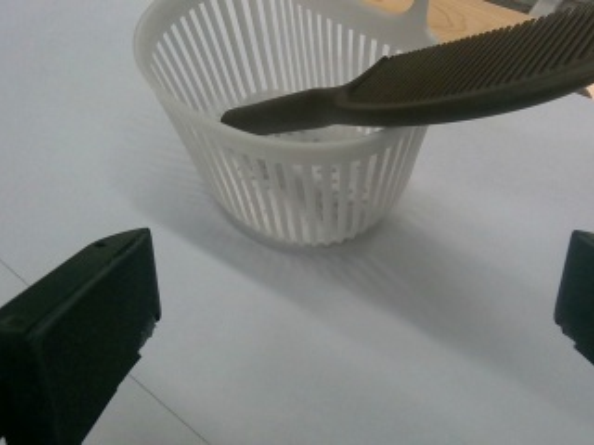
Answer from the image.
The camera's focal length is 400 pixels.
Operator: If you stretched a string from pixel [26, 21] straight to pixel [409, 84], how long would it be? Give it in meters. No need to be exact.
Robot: 0.37 meters
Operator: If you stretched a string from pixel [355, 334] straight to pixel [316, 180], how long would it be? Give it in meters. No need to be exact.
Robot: 0.08 meters
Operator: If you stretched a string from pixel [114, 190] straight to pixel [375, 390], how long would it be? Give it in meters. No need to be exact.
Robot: 0.20 meters
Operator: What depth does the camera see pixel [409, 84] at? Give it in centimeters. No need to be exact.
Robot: 14 centimeters
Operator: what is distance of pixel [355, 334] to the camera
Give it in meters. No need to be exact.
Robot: 0.20 meters
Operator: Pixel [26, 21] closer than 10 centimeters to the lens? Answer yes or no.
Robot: no
